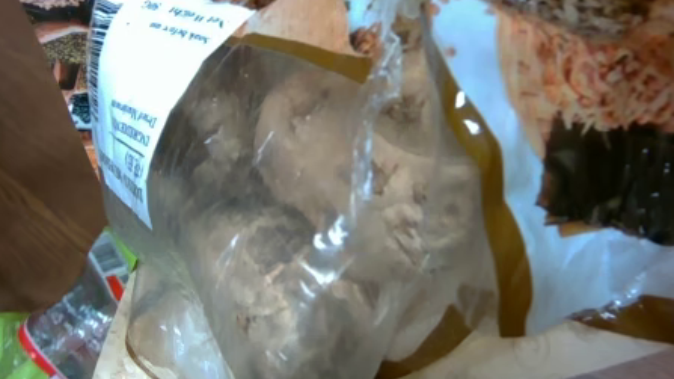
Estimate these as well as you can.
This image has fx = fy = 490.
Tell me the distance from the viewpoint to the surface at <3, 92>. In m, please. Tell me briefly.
Approximately 0.520 metres.
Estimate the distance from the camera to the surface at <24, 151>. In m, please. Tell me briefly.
Somewhere near 0.475 metres.
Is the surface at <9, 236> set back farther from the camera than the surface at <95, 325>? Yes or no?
yes
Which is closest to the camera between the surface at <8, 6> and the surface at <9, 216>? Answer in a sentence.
That's the surface at <9, 216>.
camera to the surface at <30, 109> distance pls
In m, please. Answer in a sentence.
Its depth is about 0.502 metres.
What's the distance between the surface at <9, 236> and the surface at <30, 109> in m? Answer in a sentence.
It's about 0.150 metres.
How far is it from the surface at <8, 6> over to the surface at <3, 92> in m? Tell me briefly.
0.148 metres or so.
